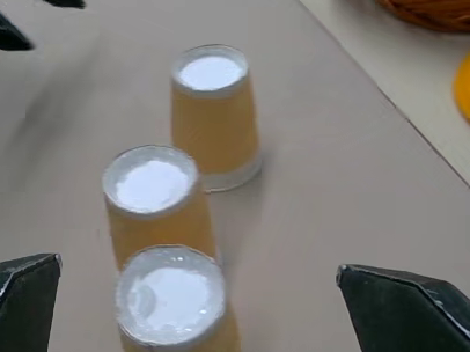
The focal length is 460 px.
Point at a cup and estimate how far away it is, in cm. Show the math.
Pixel: (213, 111)
Endpoints: (204, 45), (221, 190)
Size in the image = √((221 − 204)² + (190 − 45)²) = 146 px
True size ≈ 10.3 cm
Distance = focal length × true size ÷ size in the image = 460 × 10.3 ÷ 146 = 32.5 cm
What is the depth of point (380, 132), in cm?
37.1
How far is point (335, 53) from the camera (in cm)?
44.5
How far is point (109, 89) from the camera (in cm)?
44.3
